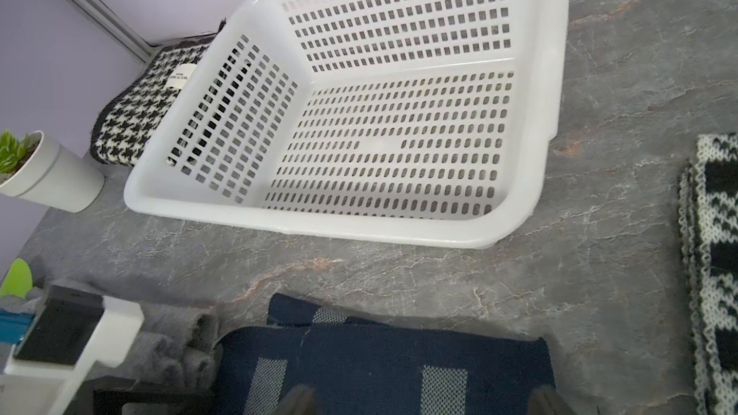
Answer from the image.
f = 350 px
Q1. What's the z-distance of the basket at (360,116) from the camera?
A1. about 0.382 meters

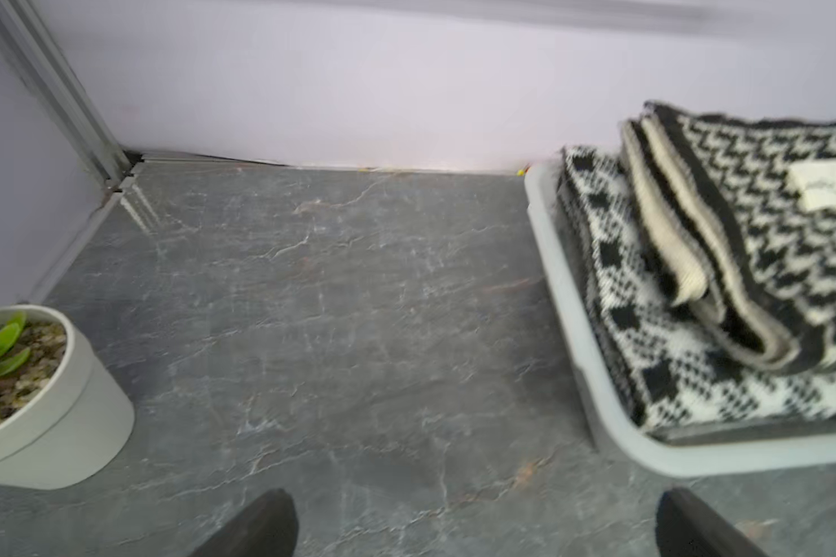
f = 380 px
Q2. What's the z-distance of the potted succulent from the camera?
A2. about 0.200 meters

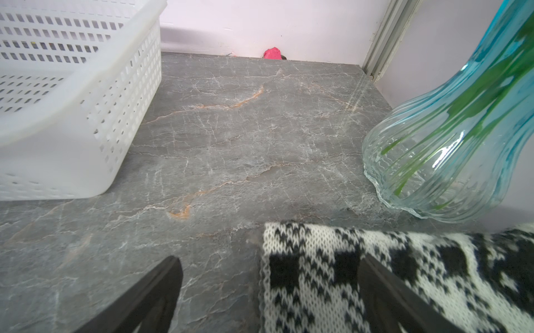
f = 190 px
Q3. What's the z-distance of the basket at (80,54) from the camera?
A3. about 0.261 meters

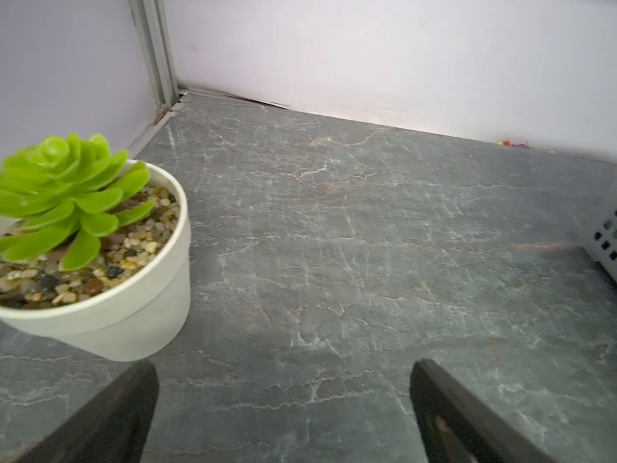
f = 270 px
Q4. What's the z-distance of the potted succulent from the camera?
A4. about 0.112 meters

